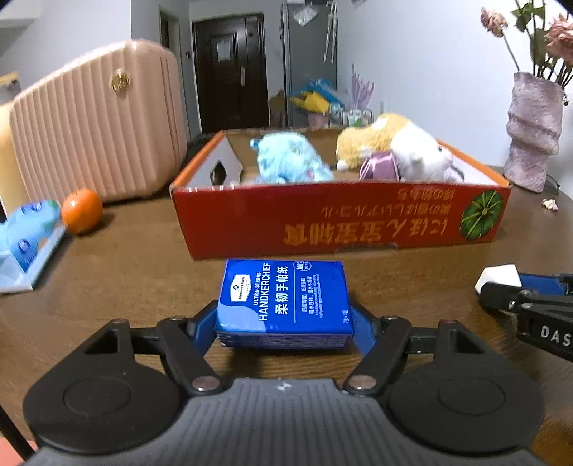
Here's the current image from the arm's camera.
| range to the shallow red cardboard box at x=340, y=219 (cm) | 21.4 |
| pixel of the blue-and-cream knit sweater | not in frame |
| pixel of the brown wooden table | x=136, y=258 |
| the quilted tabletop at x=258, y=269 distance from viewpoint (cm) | not in the image |
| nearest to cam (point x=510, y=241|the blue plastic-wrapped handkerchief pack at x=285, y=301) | blue plastic-wrapped handkerchief pack at x=285, y=301 |
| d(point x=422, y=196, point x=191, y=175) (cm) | 20.5 |
